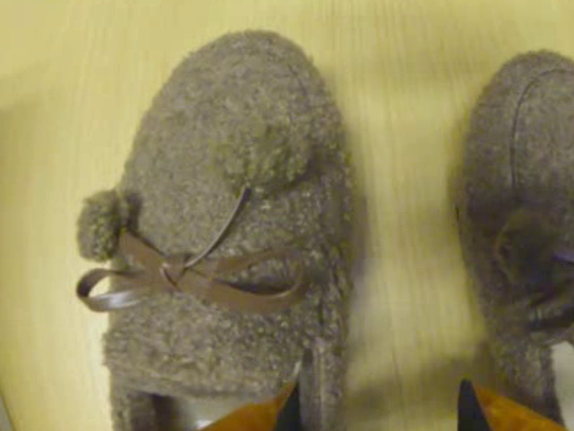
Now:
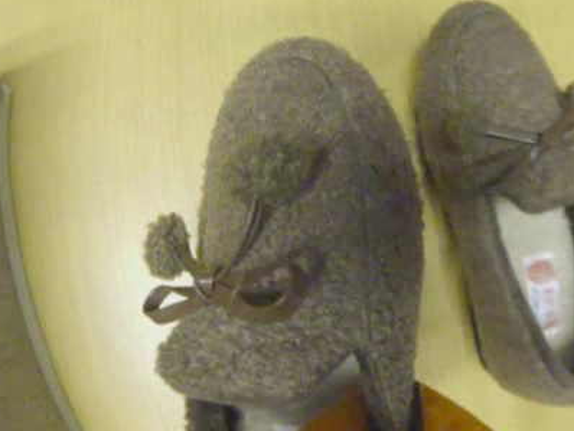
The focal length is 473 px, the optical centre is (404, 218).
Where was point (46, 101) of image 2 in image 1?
[18, 158]
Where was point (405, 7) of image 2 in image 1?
[450, 57]
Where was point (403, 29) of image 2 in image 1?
[445, 86]
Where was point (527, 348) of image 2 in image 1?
out of view
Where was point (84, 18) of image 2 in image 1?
[62, 61]
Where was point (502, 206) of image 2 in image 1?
[561, 349]
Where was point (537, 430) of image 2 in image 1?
out of view
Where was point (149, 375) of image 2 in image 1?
out of view
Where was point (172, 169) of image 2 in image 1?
hidden
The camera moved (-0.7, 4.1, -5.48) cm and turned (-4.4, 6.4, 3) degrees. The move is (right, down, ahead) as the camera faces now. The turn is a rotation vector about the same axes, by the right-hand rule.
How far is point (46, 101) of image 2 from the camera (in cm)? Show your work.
In image 1: (18, 158)
Lens distortion: too large to triangulate
Depth by eye ≈ 19.4 cm
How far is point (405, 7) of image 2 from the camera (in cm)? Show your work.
In image 1: (450, 57)
Lens distortion: too large to triangulate
Depth by eye ≈ 27.2 cm
